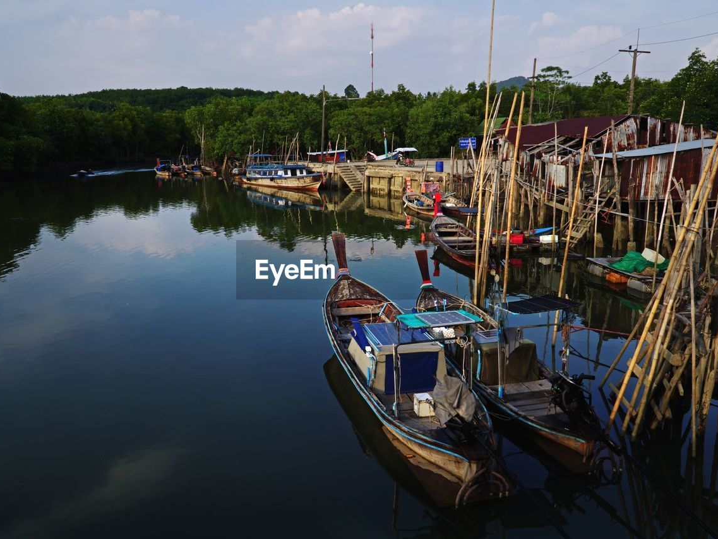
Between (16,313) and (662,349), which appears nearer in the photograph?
(662,349)

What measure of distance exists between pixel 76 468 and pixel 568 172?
99.7ft

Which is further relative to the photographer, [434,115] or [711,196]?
[434,115]

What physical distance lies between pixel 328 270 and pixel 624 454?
808 inches

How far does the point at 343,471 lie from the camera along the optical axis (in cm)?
1221

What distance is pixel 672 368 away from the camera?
13.9m

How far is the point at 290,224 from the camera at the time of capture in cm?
4564

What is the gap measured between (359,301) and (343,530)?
30.8 ft

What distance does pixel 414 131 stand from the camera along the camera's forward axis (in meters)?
74.5

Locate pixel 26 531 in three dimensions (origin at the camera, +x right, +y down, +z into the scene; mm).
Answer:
(-6354, 5003, 10372)

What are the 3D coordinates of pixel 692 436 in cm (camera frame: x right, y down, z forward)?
(743, 373, 1215)

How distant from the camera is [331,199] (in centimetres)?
5968

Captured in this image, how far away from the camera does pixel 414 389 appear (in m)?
13.0

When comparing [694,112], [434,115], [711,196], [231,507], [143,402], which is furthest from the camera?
[434,115]

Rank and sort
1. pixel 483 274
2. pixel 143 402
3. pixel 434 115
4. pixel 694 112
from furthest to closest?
pixel 434 115, pixel 694 112, pixel 483 274, pixel 143 402

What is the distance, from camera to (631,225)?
29.1 metres

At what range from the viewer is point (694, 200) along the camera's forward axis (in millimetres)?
10316

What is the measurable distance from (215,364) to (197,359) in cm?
76

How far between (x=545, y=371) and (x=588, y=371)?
3.47 meters

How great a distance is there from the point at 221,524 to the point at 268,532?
95cm

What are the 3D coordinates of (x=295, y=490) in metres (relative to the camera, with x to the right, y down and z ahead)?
(-1.33, 4.67, 11.49)

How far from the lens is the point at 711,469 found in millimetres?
11890
